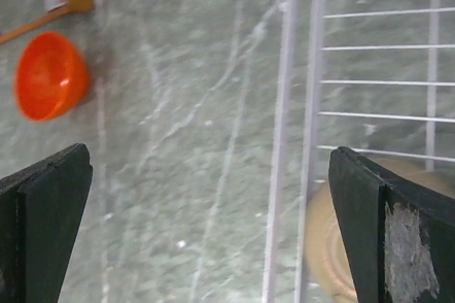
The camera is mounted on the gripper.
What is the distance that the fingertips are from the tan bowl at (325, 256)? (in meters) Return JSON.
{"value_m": 0.141}
